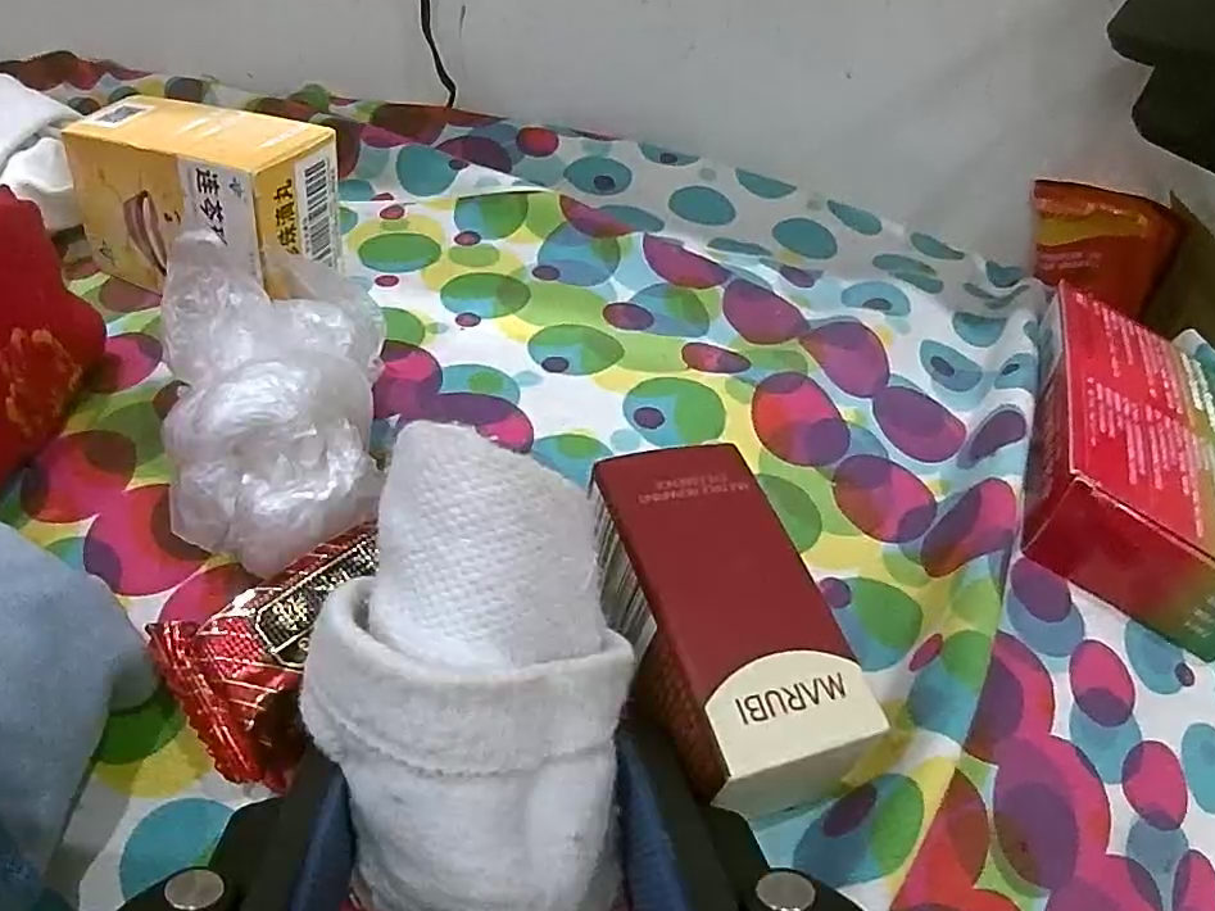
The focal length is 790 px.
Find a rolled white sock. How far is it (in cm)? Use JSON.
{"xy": [472, 672], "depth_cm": 9.1}
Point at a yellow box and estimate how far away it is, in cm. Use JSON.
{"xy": [205, 194], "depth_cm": 16.9}
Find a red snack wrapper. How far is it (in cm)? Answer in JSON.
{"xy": [262, 656], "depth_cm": 11.8}
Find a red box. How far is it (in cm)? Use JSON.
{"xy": [1141, 467], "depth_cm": 14.5}
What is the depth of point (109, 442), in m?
0.17
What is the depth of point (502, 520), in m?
0.10
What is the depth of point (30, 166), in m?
0.20
